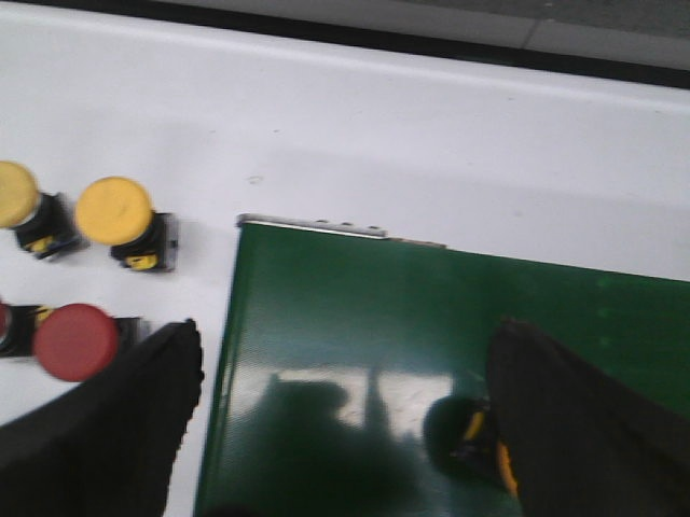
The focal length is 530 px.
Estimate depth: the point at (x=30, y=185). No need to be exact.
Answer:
It's about 11 inches away.
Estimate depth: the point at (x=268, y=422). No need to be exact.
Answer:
It's about 10 inches away.
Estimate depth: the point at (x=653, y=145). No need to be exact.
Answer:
It's about 15 inches away.
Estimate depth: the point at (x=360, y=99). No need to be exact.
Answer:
It's about 15 inches away.
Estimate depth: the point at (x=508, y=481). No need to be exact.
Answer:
It's about 9 inches away.
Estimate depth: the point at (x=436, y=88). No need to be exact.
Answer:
It's about 15 inches away.
